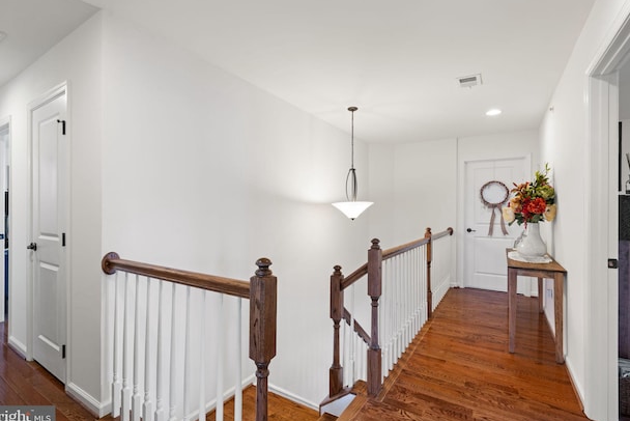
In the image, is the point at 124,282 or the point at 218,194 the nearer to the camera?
the point at 124,282

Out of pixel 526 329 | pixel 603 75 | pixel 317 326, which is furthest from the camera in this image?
pixel 317 326

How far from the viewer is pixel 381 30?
6.86 ft

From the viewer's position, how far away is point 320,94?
3.25 metres

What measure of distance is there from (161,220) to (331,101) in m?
2.12

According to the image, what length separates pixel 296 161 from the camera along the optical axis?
3.65m

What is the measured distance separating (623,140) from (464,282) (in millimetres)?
2905

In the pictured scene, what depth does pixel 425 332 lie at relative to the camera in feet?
10.6

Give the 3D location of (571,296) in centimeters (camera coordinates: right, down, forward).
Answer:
(179, 60, 229)

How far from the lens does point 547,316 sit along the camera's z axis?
3.42 m

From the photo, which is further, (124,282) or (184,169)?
(184,169)

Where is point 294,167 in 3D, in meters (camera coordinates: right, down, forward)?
(-0.22, -0.48, 3.61)

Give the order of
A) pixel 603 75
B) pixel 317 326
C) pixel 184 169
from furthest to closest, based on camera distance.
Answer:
1. pixel 317 326
2. pixel 184 169
3. pixel 603 75

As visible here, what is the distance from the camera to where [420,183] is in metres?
5.39

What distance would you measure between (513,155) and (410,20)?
354cm

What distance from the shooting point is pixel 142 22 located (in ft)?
6.73

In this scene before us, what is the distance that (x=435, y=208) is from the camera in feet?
17.3

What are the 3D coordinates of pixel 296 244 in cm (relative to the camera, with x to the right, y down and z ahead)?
(-20, 37, 362)

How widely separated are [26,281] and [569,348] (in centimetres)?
425

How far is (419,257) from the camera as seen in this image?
11.2 ft

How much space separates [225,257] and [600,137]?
2583mm

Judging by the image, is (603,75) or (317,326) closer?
(603,75)

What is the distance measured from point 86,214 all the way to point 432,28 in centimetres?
244
